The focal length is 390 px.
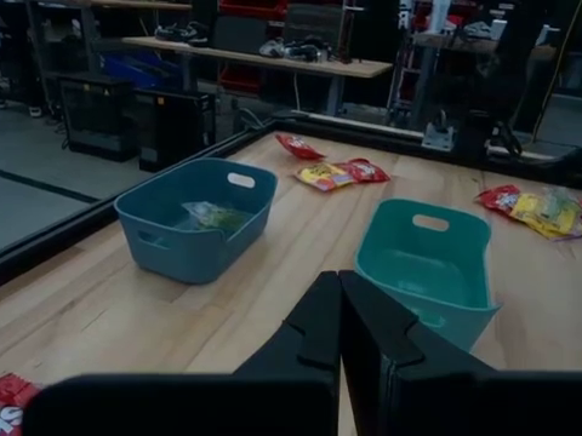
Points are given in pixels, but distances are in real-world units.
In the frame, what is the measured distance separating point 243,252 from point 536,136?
3820 mm

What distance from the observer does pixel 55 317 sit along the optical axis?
11.51 inches

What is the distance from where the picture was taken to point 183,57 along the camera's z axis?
3.236 meters

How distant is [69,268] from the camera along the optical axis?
34.8cm

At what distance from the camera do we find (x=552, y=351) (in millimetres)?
300

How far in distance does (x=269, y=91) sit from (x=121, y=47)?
4.285 ft

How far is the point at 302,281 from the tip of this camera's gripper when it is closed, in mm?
252

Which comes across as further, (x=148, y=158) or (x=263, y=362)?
(x=148, y=158)

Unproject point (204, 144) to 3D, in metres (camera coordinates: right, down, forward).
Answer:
(-0.560, -0.473, 2.557)

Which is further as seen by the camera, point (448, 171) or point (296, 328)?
point (448, 171)

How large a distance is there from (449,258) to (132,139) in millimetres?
2821

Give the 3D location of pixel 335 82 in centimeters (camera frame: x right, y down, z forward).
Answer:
(32.8, -99.9, 291.2)

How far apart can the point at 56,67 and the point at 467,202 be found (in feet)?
12.670

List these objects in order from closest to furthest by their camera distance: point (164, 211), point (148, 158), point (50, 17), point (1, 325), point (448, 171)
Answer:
point (1, 325), point (164, 211), point (448, 171), point (148, 158), point (50, 17)

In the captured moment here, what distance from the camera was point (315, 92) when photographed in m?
3.139

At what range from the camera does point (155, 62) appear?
133.71 inches

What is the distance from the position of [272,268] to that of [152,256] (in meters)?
0.108

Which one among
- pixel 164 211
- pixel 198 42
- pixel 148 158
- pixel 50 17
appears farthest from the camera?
pixel 50 17

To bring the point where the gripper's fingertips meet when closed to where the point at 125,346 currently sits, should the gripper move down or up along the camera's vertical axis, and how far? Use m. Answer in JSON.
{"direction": "down", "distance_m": 0.070}

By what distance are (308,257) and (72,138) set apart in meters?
3.063

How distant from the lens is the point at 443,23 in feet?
8.865

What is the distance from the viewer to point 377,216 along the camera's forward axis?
0.376 meters

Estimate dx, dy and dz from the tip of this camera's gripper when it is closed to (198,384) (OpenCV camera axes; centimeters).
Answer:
(-2.0, -0.5, -7.4)

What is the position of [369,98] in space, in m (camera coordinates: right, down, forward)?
(0.708, -1.079, 3.555)

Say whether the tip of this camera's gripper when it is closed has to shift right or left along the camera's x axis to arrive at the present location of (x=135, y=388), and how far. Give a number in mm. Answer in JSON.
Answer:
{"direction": "left", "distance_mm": 26}

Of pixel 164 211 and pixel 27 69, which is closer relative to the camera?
pixel 164 211

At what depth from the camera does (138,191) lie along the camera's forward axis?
0.365m
